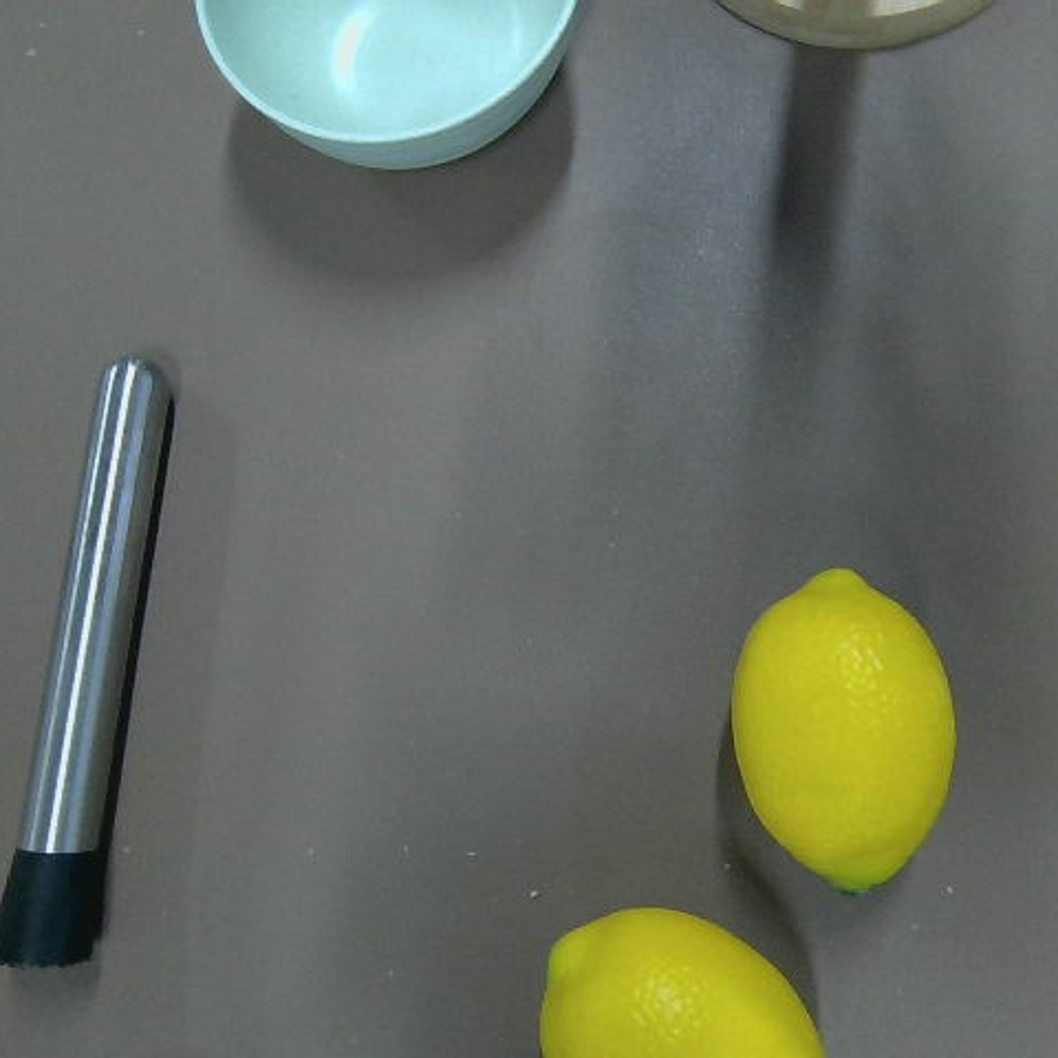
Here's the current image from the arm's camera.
Question: How wide is the lemon at <840, 704> where the fingers would close on it?
(A) 0.073 meters (B) 0.035 meters
Answer: (A)

Question: Tell me the distance from the viewpoint to the pale green bowl at <380, 82>.
(A) 0.217 meters (B) 0.715 meters (C) 0.394 meters (D) 1.298 meters
Answer: (C)

Question: How far into the scene is the lemon at <840, 704>, counting from the camera?
(A) 0.541 meters (B) 0.282 meters
Answer: (B)

